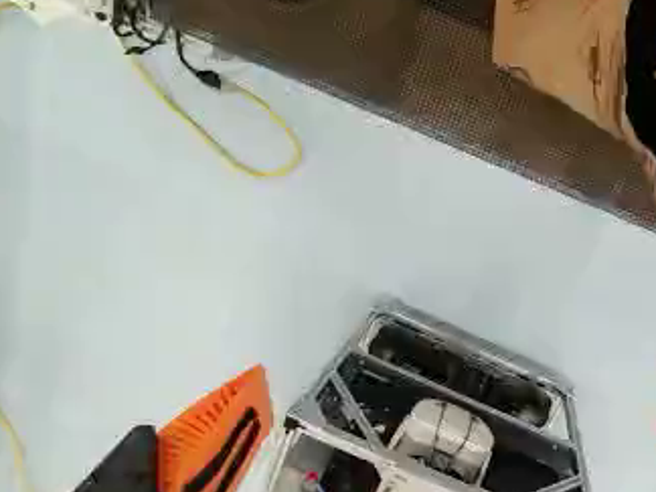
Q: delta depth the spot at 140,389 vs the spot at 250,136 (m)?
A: Around 0.33 m
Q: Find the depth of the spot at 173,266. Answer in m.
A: Around 1.49 m
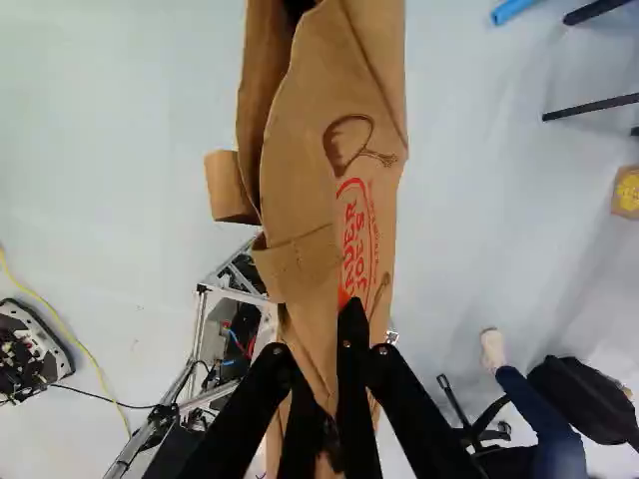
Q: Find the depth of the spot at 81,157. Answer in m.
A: Around 1.04 m
